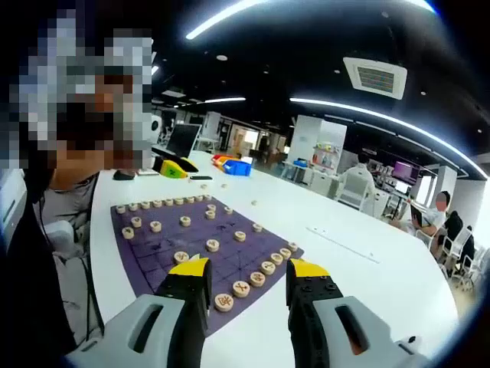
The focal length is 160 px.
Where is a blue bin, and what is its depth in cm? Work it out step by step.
Pixel: (233, 168)
Endpoints: (223, 167), (250, 169)
Size in pixels = sqrt((250 - 223)^2 + (169 - 167)^2) = 27 px
Actual size ≈ 18.2 cm
Depth = focal length * actual size / size in pixels = 160 * 18.2 / 27 = 107.9 cm
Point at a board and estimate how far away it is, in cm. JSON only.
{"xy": [147, 254], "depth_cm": 23.5}
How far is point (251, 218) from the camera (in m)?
0.497
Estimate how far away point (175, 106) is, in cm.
496.8
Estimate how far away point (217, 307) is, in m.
0.178
